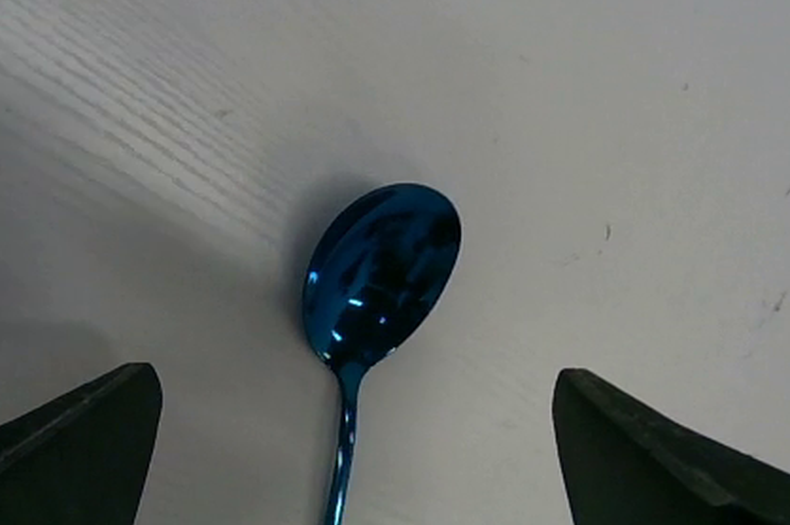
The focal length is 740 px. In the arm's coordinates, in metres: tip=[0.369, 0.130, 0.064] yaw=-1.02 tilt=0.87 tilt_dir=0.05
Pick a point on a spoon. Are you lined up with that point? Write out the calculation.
Spoon: at (375, 272)
Spot straight below the gripper: (278, 343)
Error right in the picture ~ 0.015 m
Error up in the picture ~ 0.019 m
Picture right, in the arm's axes = (cos(yaw), sin(yaw)) = (cos(-1.02), sin(-1.02)) = (0.523, -0.852)
Picture up, in the arm's axes = (-sin(yaw), cos(yaw)) = (0.852, 0.523)
Move = error right * picture right + error up * picture up = 0.015 * (0.523, -0.852) + 0.019 * (0.852, 0.523) = (0.024, -0.003) m
Goal = tip + move = (0.369, 0.130) + (0.024, -0.003) = (0.393, 0.127) m
Length of the move = sqrt(0.024**2 + (-0.003)**2) = 0.024 m
Lined up (within 0.02 m)? 0.024 >= 0.02, so no
